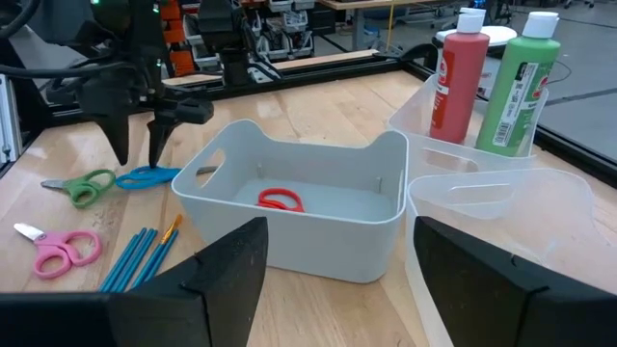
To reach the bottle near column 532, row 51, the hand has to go right.
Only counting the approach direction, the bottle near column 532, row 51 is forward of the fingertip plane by 25.1cm.
